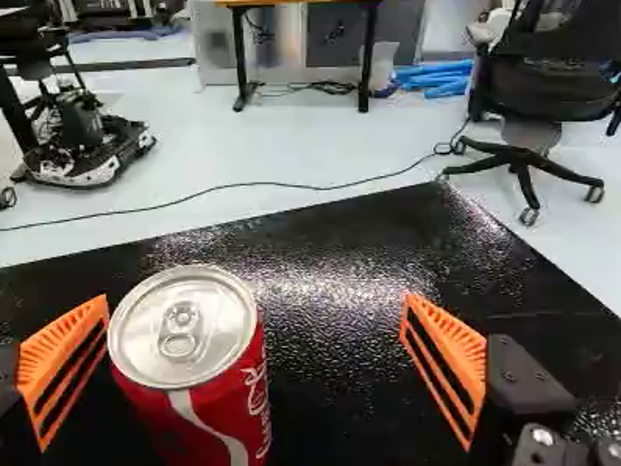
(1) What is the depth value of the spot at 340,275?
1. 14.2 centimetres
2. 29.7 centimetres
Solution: 2.
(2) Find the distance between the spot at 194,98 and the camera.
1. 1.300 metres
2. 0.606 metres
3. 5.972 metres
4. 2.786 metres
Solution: 4.
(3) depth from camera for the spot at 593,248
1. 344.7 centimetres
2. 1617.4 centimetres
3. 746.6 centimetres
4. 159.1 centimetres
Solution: 4.
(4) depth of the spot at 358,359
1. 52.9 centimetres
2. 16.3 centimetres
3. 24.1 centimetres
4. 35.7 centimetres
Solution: 3.
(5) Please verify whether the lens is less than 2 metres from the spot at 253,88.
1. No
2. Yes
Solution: 1.
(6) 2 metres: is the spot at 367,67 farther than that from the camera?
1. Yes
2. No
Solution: 1.
